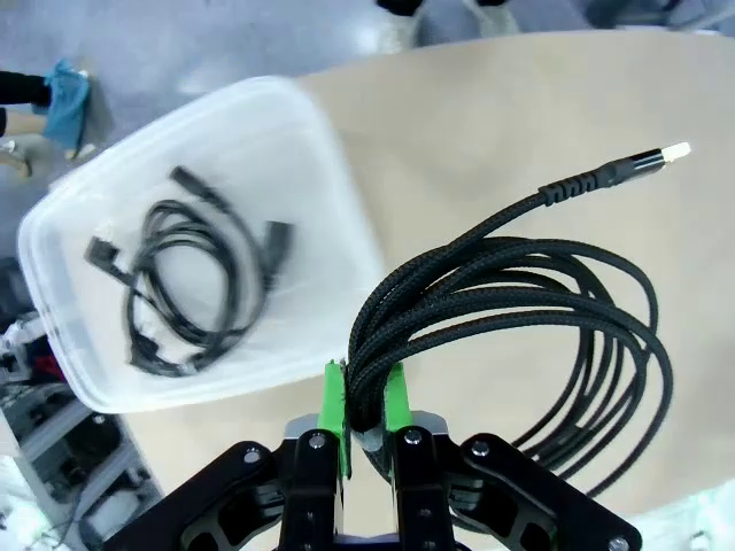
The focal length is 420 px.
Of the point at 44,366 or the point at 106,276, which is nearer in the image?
the point at 106,276

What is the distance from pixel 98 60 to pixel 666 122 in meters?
1.794

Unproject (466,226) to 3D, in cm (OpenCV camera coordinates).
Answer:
(9.0, -5.0, 36.5)

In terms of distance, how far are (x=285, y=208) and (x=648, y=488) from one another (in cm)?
56.4

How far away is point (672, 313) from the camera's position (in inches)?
14.04

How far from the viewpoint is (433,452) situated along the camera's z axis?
98 millimetres

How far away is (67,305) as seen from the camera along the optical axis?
0.350 meters

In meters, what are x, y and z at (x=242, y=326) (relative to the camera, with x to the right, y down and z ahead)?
(-0.123, 0.044, 0.401)

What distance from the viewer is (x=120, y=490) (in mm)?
1498

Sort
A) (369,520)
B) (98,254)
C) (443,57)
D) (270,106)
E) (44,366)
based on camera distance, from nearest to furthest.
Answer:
(270,106) < (443,57) < (98,254) < (369,520) < (44,366)

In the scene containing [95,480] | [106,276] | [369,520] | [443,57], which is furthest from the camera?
[95,480]

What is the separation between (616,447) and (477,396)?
0.197 metres

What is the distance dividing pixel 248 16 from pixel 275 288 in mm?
1180

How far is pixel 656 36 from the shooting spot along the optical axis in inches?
11.34

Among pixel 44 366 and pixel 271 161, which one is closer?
pixel 271 161

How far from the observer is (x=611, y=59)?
305mm

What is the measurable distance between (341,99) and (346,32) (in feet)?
3.178

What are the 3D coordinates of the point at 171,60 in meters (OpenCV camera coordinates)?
(-0.678, -0.774, 1.199)

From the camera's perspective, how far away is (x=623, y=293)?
0.360 metres

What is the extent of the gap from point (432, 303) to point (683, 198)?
1.211 ft

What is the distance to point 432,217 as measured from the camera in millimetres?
367

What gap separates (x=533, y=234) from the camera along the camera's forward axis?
360 millimetres

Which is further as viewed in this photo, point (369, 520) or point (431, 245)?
point (369, 520)
